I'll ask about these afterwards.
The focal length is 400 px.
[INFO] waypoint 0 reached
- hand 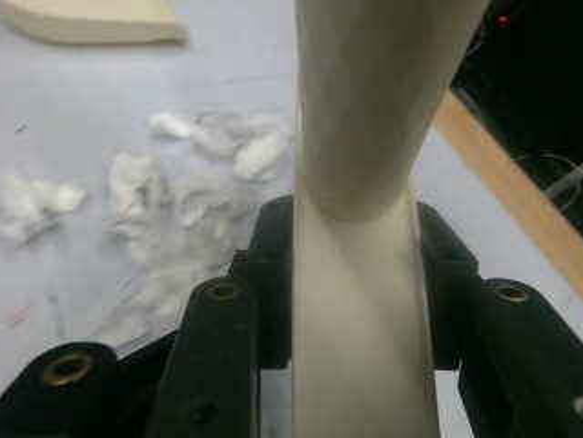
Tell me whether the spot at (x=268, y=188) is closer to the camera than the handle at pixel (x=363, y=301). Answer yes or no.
No
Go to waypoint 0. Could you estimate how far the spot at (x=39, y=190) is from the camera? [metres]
Roughly 0.184 m
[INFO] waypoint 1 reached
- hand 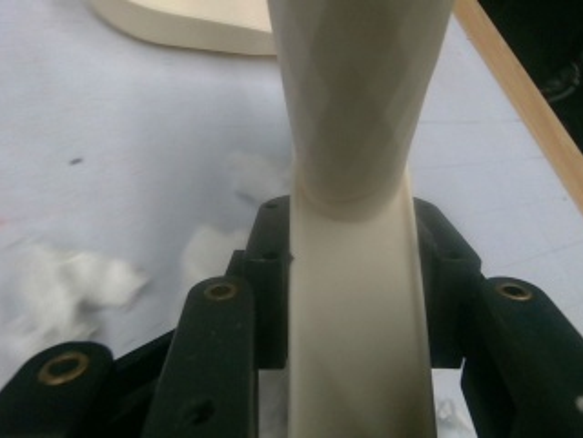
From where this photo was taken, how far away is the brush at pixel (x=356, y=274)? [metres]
Roughly 0.081 m
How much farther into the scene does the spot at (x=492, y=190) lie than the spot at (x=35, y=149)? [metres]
Roughly 0.085 m
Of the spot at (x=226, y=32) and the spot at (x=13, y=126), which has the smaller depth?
The spot at (x=13, y=126)
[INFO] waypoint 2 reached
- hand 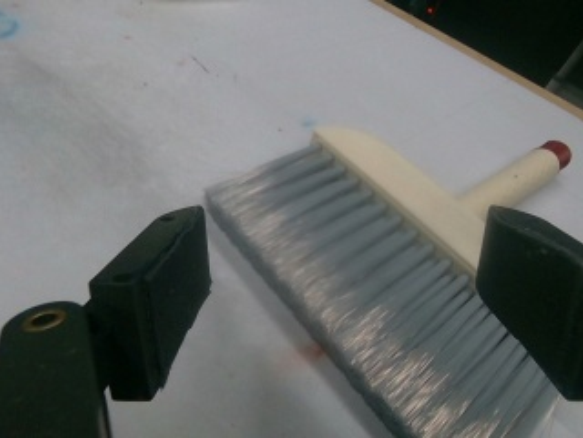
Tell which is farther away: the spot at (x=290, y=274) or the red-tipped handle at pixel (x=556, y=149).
The red-tipped handle at pixel (x=556, y=149)
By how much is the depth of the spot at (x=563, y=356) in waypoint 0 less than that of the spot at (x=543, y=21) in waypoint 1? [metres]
1.106 m
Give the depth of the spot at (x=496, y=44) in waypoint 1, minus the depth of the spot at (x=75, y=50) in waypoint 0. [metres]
0.106 m
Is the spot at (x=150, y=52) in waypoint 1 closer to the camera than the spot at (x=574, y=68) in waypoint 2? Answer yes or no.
Yes
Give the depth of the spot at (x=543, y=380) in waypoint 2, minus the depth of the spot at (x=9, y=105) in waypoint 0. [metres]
-0.051 m
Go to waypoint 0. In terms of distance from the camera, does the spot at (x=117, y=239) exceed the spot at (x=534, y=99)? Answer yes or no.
No
